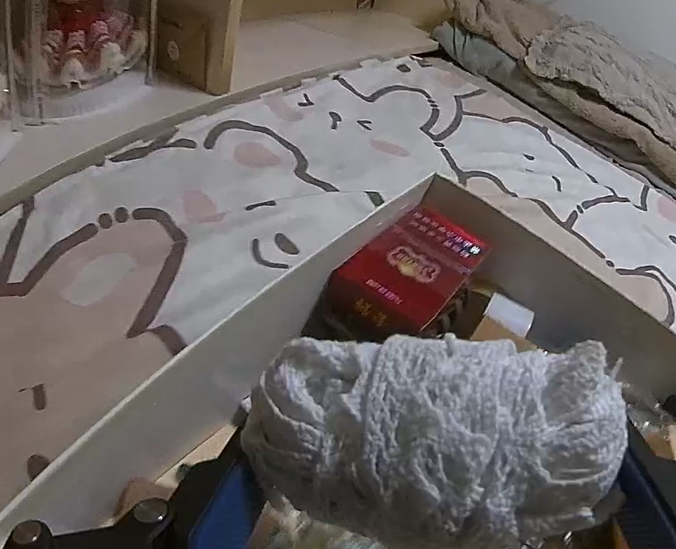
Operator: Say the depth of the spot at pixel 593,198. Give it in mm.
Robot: Around 616mm.
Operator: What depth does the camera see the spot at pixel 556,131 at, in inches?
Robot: Around 29.5in.
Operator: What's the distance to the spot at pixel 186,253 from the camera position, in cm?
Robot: Around 34.3cm.
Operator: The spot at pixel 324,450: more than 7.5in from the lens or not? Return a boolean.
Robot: False
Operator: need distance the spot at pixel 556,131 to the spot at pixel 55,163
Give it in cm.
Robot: Around 75.9cm.
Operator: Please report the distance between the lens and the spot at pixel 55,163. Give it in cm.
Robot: Around 36.8cm.
